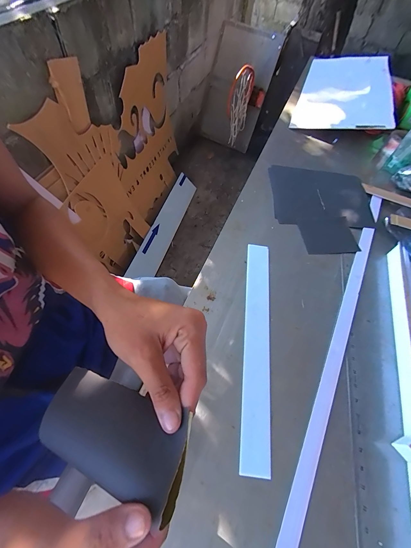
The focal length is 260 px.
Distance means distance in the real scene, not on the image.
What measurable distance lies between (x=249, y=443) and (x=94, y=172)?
3.703 ft

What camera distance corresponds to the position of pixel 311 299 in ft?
1.883

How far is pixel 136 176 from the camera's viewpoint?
142.8cm

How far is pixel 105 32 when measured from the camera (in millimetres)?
1004

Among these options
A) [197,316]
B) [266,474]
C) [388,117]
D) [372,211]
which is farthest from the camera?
[388,117]

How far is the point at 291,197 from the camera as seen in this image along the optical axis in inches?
30.48

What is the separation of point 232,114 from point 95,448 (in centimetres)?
219.0

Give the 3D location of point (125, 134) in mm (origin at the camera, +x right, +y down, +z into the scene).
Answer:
(-391, -685, 1251)

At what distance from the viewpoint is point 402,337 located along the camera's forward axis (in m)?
0.539

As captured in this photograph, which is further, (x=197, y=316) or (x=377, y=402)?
(x=377, y=402)

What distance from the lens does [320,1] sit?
192.1 cm

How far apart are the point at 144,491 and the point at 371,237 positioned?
741mm

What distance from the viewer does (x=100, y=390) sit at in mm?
209

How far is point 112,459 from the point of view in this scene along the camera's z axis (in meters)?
0.176

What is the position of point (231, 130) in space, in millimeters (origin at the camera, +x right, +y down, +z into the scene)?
(196, -1086, 1935)

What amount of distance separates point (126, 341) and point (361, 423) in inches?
18.89

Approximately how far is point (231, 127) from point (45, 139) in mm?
1493

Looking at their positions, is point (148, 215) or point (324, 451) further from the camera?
point (148, 215)

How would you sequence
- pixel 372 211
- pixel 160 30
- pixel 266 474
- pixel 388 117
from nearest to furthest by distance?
pixel 266 474 → pixel 372 211 → pixel 388 117 → pixel 160 30

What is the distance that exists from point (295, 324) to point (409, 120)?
2.935 ft

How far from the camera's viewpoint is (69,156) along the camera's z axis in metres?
0.962

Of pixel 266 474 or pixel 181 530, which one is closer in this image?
pixel 181 530

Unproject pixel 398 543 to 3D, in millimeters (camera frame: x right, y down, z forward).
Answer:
(283, 395, 375)
